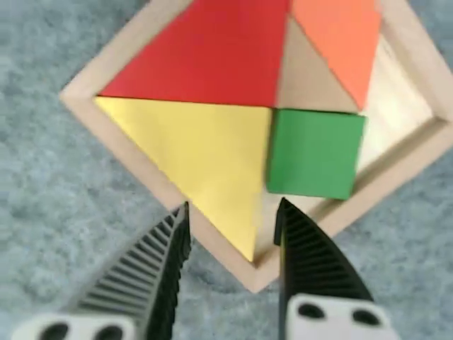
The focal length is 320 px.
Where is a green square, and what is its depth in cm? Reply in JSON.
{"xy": [313, 152], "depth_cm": 13.3}
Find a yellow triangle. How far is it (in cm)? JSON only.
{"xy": [202, 148], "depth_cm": 13.3}
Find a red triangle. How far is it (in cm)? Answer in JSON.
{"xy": [204, 52], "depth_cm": 12.3}
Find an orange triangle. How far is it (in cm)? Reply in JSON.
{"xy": [340, 39], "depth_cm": 12.2}
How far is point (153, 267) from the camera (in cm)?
9.3
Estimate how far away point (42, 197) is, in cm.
14.9
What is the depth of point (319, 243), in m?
0.10
